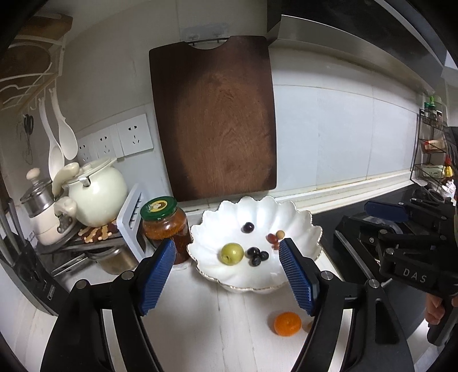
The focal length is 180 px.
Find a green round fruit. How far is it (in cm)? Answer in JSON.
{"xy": [232, 253], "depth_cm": 34.2}
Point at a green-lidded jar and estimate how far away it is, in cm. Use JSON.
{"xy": [165, 222], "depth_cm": 33.1}
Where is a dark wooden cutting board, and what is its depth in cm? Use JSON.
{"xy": [215, 120], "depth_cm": 36.2}
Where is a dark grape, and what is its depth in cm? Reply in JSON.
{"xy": [248, 227], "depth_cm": 43.7}
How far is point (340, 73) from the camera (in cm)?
33.6
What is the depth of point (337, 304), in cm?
5.2
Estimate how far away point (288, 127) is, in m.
0.412
